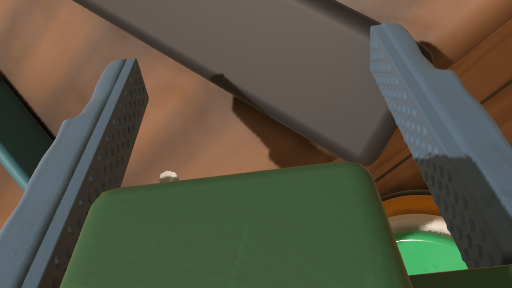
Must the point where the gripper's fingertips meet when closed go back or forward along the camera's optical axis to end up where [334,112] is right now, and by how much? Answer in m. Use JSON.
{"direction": "forward", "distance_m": 0.021}

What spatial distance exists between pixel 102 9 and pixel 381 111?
0.134 meters

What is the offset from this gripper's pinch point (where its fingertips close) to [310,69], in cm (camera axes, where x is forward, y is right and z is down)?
(2.0, 2.2, -0.1)

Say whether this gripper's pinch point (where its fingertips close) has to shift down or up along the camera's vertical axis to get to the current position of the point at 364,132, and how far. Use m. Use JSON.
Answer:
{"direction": "down", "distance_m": 0.024}

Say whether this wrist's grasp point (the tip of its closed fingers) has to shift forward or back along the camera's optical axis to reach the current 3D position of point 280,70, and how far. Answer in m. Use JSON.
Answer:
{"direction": "forward", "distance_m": 0.025}

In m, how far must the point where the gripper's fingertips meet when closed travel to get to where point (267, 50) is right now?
0.027

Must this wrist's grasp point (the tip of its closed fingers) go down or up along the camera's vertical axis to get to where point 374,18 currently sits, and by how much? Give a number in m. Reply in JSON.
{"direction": "up", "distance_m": 0.023}

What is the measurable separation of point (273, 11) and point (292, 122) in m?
0.045

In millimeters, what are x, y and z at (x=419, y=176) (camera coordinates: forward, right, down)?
(1068, 372, 74)

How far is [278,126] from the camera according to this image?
0.720ft

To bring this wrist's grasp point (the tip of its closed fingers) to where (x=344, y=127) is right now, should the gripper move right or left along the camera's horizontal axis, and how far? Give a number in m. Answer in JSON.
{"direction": "right", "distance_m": 0.036}

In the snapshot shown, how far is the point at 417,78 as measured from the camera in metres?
0.125

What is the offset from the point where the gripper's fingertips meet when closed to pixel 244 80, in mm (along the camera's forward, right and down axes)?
(32, -5, 2)

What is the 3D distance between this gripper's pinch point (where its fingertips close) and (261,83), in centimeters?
3.0

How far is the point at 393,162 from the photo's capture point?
1.083 meters

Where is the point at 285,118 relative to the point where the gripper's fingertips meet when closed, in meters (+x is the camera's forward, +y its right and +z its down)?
(0.030, 0.013, 0.018)

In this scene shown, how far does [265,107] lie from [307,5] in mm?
45

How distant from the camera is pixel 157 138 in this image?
24.7cm

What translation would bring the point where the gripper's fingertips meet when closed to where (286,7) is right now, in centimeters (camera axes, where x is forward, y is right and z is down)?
(1.8, 1.2, -2.5)

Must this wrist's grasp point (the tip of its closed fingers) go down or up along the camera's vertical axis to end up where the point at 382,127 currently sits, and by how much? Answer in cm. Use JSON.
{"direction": "down", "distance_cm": 2.2}
